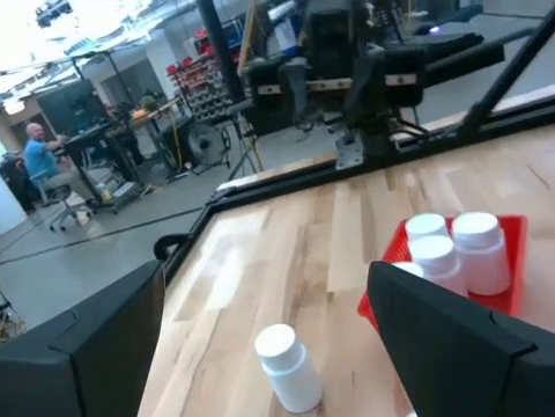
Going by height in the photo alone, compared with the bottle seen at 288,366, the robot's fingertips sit higher.
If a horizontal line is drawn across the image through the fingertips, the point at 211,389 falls below it.
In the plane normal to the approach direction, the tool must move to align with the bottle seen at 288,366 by 3.4 cm right and 16.7 cm down.
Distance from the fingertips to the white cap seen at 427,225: 31.3 cm.
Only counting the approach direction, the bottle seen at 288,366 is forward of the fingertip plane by 14.7 cm.
